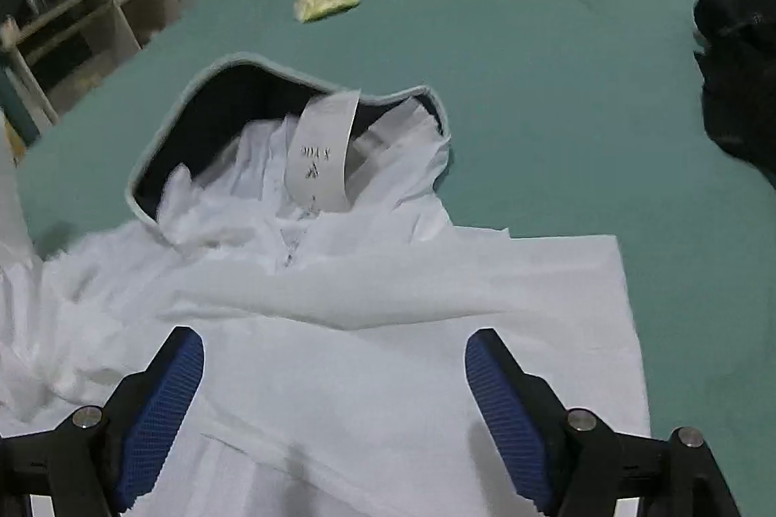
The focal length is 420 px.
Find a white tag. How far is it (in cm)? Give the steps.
Location: (313, 168)
Endpoints: (315, 210), (325, 97)
Apparent span = sqrt((325 - 315)^2 + (210 - 97)^2) = 113 px
Physical span: about 7.9 cm
Distance = focal length * physical span / apparent span = 420 * 7.9 / 113 = 29.4 cm
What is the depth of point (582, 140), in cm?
27.6
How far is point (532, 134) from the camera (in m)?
0.295
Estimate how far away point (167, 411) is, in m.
0.085
